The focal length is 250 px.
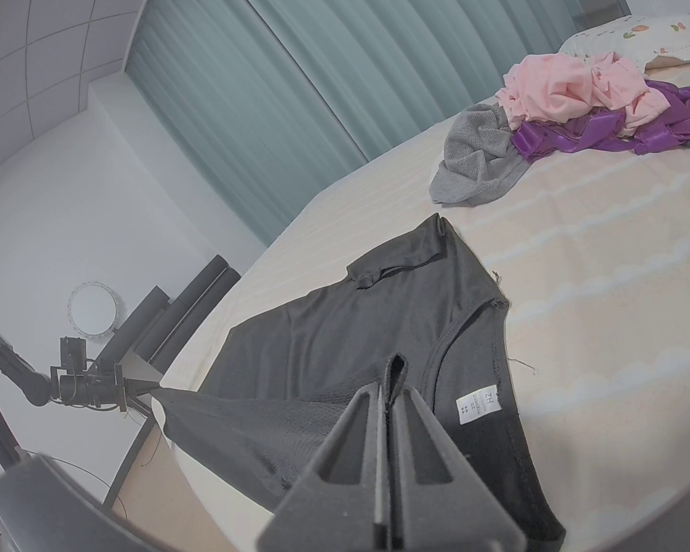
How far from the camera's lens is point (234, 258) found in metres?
2.597

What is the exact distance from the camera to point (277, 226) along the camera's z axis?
8.230 ft

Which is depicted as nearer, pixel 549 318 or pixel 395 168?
pixel 549 318

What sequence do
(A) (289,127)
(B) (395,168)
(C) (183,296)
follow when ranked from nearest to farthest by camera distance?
(B) (395,168) → (A) (289,127) → (C) (183,296)

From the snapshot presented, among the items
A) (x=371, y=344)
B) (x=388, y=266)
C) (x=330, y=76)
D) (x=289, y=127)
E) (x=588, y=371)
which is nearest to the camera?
(x=588, y=371)

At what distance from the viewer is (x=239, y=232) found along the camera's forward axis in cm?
263.1

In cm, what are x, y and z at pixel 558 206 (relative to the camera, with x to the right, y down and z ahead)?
(23.2, -7.4, 20.7)

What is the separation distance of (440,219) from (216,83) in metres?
2.262

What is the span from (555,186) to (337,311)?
332 mm

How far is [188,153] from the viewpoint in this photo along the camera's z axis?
2.179 metres

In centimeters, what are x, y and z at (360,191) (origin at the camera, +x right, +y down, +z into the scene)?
(5.2, -29.7, 85.7)

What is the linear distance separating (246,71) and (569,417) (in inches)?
87.60

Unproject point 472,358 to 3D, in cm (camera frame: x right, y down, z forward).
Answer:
(9.8, 6.6, 17.5)

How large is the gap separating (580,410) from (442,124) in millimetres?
1170

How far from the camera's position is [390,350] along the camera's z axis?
23.6cm

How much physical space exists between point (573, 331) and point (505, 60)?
60.00 inches

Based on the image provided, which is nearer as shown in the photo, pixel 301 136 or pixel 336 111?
pixel 336 111

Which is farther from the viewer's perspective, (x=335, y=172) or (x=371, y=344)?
(x=335, y=172)

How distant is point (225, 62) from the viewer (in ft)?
4.647

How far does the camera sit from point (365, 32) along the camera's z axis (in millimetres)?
1028

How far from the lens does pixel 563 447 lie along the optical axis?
9.1cm

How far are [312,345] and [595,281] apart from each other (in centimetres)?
31.6

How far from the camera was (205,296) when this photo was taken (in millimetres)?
2249
